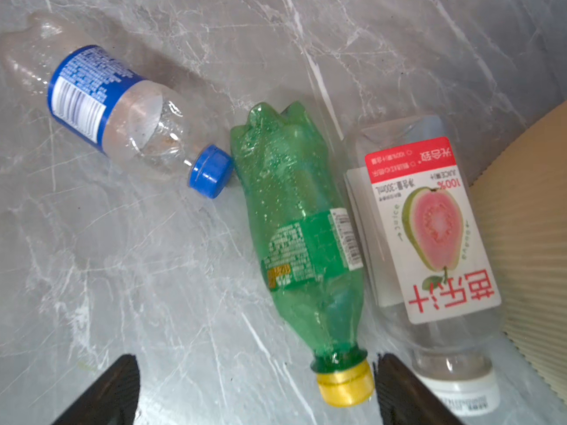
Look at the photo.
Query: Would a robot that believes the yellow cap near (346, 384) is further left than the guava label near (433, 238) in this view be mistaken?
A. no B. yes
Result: A. no
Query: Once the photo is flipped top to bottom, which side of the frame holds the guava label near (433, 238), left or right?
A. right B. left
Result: A. right
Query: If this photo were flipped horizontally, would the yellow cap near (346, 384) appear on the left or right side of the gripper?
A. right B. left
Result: B. left
